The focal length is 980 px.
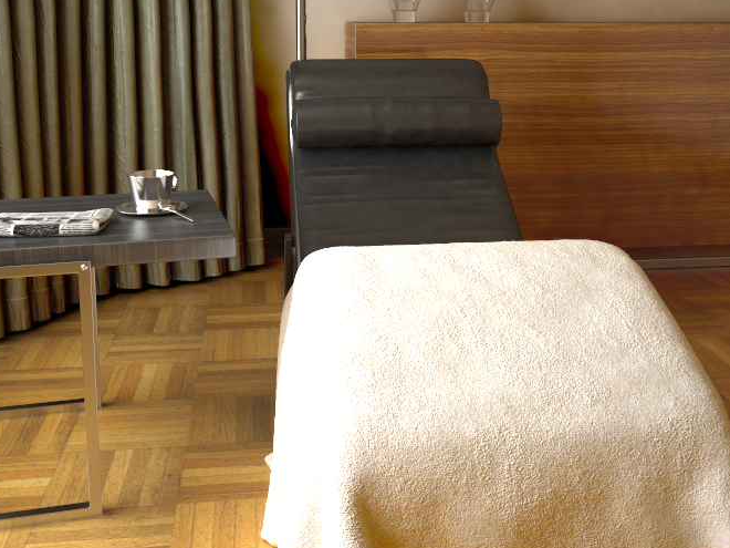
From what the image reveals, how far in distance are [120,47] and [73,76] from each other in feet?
0.67

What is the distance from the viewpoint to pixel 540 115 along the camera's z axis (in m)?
3.39

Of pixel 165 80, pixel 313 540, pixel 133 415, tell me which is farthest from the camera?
pixel 165 80

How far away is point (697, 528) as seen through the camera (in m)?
1.40

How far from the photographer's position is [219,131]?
11.2 ft

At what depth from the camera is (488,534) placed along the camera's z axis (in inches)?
53.9

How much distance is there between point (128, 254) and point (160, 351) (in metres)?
1.00

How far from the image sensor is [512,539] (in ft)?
4.50

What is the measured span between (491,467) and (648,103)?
2378 mm

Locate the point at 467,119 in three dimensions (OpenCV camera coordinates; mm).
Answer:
(275, -415, 2594)

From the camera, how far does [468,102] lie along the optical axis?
2.61 metres

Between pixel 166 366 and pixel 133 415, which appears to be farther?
pixel 166 366

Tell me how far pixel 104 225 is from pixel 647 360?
1.05 metres

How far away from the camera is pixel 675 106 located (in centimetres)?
344

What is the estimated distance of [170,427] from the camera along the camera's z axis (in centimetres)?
229

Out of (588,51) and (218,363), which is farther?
(588,51)

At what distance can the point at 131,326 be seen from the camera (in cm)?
300

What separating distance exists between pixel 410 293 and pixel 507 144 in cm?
190

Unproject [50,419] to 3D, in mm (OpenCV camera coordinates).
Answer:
(-731, 333, 2346)

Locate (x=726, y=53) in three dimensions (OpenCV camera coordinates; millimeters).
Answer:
(1296, -786, 3408)

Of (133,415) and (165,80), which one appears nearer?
(133,415)

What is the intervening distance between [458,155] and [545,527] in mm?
1454

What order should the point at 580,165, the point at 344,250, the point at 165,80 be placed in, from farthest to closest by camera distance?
the point at 580,165, the point at 165,80, the point at 344,250
